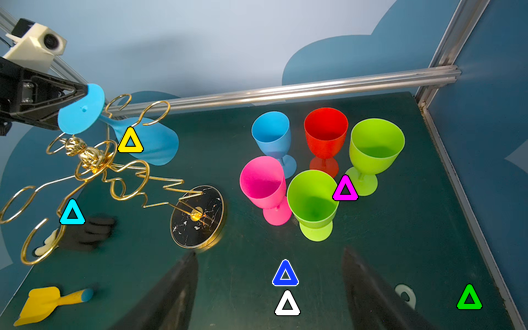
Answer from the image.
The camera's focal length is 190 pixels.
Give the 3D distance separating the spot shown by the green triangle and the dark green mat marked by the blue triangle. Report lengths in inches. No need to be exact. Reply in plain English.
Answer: About 12 inches.
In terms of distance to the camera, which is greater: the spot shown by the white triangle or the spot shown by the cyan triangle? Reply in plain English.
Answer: Looks like the spot shown by the cyan triangle.
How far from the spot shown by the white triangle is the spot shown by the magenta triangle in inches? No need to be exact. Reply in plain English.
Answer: 11 inches or so.
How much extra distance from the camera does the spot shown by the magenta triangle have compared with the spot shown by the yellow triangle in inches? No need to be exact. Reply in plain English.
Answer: 5 inches.
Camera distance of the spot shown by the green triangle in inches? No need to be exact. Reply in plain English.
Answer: The spot shown by the green triangle sits about 12 inches away.
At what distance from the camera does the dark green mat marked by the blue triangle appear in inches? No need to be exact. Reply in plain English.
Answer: Approximately 16 inches.
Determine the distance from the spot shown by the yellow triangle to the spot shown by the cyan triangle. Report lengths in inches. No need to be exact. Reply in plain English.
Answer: About 24 inches, straight-line.
